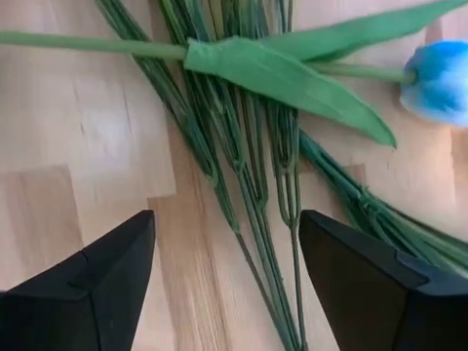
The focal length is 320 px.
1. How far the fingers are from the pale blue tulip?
Approximately 10.1 centimeters
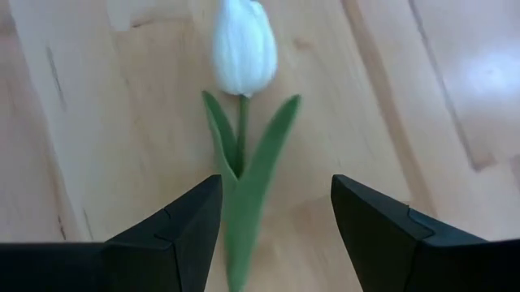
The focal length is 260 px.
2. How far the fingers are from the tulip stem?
Approximately 5.0 centimeters
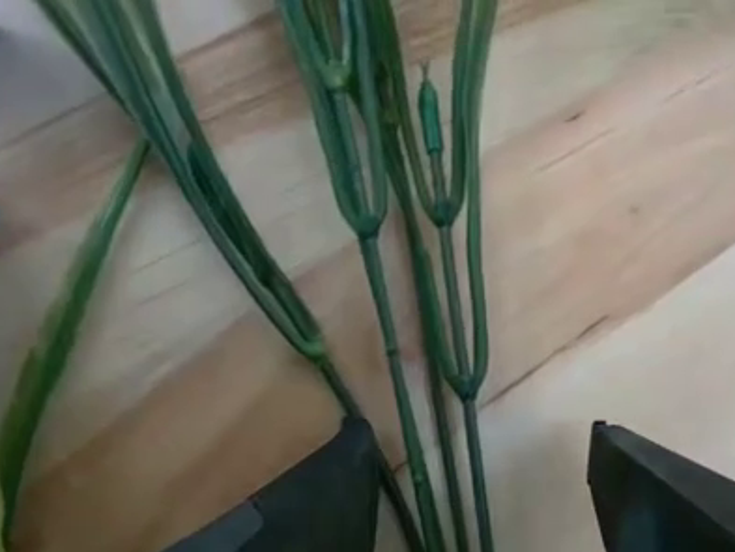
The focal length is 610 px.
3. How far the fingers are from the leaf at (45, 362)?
Approximately 7.7 centimeters
